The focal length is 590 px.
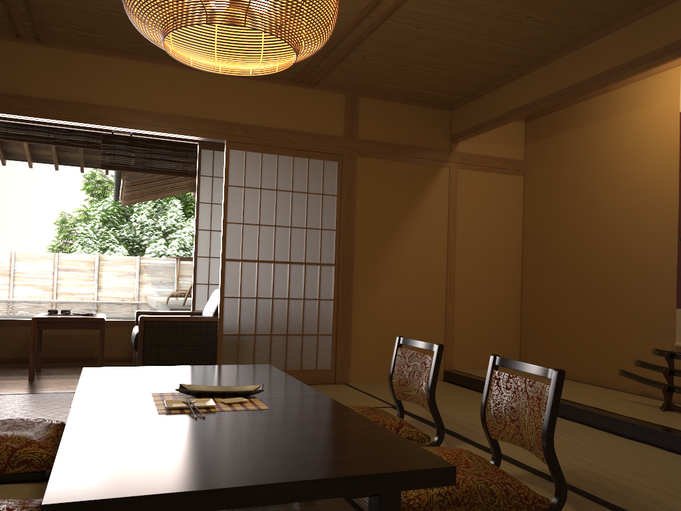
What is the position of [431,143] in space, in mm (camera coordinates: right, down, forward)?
(820, -1119, 5326)

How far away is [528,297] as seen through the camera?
18.2 feet

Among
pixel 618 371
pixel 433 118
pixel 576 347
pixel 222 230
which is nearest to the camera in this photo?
pixel 618 371

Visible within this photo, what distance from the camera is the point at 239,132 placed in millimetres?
4676

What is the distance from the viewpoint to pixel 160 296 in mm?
11913

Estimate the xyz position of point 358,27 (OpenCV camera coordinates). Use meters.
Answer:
(0.11, -1.55, 3.82)

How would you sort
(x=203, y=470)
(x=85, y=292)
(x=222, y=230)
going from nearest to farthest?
(x=203, y=470) → (x=222, y=230) → (x=85, y=292)

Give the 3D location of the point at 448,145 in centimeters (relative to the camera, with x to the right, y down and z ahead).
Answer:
(99, -111, 539)

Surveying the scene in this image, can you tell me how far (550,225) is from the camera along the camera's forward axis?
5311 millimetres

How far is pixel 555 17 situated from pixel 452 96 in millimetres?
1562

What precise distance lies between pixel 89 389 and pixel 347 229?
289cm

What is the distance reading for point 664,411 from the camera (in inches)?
148

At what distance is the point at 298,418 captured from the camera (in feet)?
6.81

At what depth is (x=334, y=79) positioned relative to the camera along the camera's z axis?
4.81 metres

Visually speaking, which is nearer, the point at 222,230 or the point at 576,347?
the point at 222,230

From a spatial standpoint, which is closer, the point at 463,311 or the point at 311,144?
the point at 311,144

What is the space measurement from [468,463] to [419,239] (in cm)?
317

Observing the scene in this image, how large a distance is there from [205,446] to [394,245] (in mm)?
3671

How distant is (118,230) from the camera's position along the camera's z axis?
51.8ft

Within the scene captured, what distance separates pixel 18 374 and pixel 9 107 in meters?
2.17

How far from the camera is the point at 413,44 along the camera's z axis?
13.3 ft

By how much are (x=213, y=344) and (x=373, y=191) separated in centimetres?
188

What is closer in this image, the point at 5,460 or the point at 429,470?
the point at 429,470
